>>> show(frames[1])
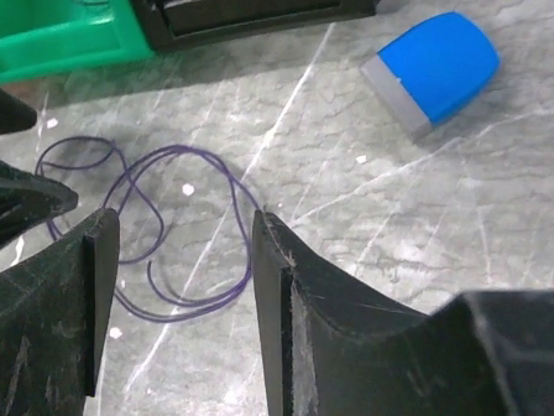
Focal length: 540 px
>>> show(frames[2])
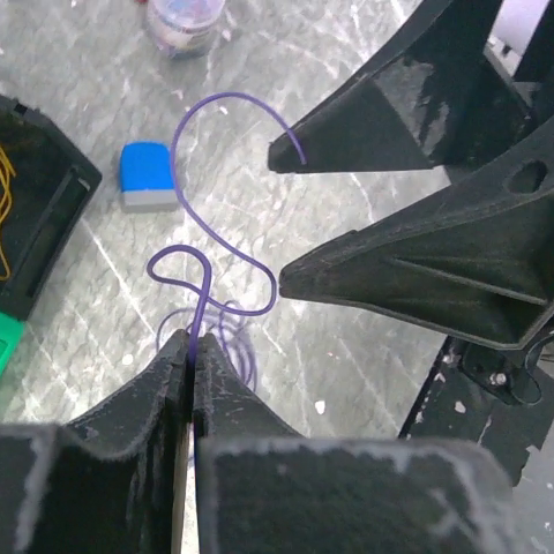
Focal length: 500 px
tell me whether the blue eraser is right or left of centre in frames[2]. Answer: left
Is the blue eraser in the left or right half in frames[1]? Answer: right
